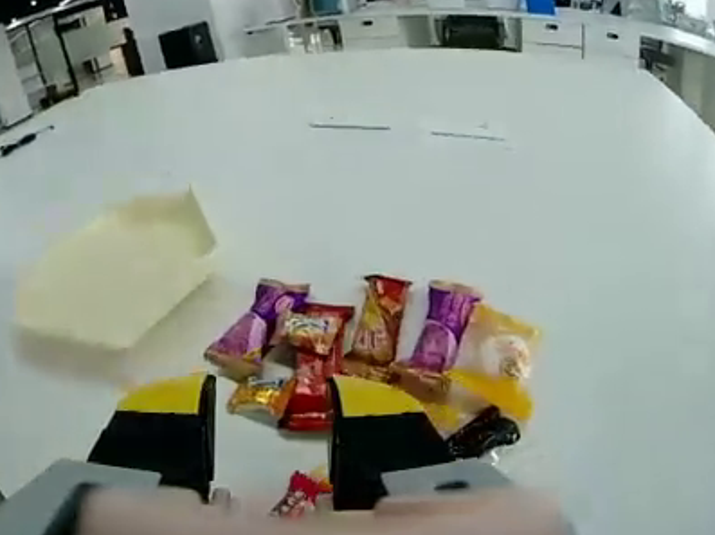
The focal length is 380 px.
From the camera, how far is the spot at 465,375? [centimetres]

20.0 cm.

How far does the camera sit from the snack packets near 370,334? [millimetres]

230 mm.

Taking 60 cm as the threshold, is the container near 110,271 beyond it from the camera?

No.

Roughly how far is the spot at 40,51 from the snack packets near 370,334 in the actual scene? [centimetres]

748.6 cm.

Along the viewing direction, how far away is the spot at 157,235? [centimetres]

34.0 cm.

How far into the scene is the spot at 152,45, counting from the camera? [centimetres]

259.3 cm.

